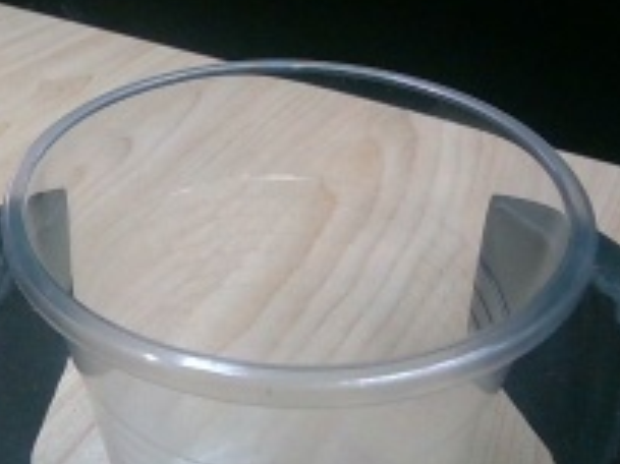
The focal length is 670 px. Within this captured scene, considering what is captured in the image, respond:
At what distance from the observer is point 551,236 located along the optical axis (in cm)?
7.7

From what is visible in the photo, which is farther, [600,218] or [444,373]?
[600,218]

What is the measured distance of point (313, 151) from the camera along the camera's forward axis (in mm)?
104

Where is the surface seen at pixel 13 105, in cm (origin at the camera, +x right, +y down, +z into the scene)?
(-15.5, -6.7, 32.9)

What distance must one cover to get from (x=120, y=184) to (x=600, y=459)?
7.1 cm

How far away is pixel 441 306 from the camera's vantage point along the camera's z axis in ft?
0.327

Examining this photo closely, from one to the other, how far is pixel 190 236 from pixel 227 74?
3.0cm

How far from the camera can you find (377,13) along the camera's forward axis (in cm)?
75.1

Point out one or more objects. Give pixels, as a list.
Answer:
- single clear plastic cup (285,462)

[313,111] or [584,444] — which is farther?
[313,111]

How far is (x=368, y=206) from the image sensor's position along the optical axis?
10.3 centimetres

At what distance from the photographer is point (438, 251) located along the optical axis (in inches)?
3.86

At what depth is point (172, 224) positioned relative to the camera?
0.364ft

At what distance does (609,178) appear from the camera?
32.5cm

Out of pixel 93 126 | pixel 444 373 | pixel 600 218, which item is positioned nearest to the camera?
pixel 444 373

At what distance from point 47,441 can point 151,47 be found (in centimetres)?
28.8

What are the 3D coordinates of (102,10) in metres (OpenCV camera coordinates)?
(-0.374, -0.399, 1.147)

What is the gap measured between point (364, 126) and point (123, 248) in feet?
0.139
